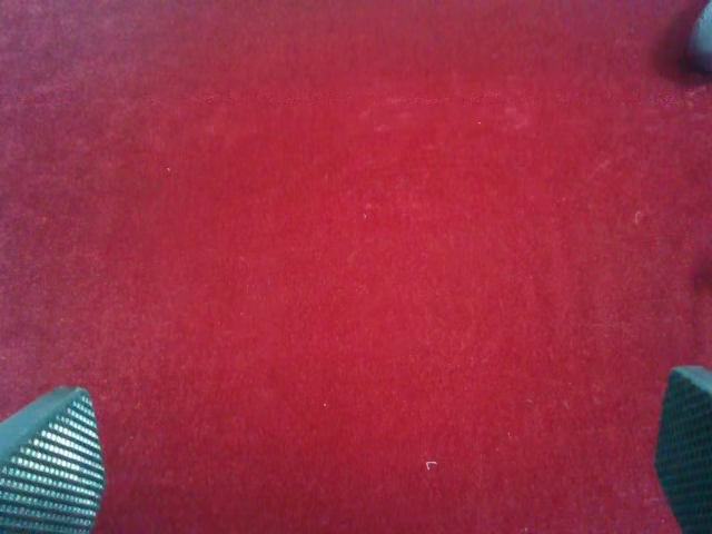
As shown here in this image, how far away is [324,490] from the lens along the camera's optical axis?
0.35 metres

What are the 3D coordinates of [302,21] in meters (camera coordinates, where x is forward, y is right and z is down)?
(0.563, -0.047, -0.204)

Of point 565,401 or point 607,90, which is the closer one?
point 565,401

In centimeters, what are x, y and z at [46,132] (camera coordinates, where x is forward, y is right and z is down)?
(49.8, -22.8, -9.9)

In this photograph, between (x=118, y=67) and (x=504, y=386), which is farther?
(x=118, y=67)

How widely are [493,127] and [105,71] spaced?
0.30 meters

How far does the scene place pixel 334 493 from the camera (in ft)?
1.16

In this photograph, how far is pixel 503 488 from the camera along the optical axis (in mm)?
354

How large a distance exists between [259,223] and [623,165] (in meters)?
0.25

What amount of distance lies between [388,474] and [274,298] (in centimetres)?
12.8

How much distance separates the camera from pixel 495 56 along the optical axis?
0.54 metres

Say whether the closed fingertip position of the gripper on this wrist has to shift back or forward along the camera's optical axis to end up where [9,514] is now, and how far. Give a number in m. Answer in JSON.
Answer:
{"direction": "back", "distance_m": 0.027}

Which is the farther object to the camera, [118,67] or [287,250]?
[118,67]

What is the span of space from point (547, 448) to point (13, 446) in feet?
1.04

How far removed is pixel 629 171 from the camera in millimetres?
471

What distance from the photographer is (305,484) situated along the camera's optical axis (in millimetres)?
357

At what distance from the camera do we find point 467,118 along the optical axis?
0.50 m

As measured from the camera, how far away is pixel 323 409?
1.243 feet

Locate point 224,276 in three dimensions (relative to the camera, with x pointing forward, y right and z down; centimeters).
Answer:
(42.8, -8.5, 0.5)

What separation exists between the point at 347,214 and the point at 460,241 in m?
0.08

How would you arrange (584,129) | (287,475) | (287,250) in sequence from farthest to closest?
(584,129)
(287,250)
(287,475)

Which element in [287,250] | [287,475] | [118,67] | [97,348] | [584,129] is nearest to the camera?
[287,475]

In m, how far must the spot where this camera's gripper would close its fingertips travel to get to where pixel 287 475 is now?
0.26

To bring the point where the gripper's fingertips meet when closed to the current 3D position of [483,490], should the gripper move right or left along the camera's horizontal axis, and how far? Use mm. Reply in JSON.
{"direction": "right", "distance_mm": 60}

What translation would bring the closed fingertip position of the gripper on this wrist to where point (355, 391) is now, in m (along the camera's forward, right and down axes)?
(0.265, -0.006, 0.042)

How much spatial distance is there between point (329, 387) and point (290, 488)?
5.9 centimetres

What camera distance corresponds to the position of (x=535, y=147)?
0.48m
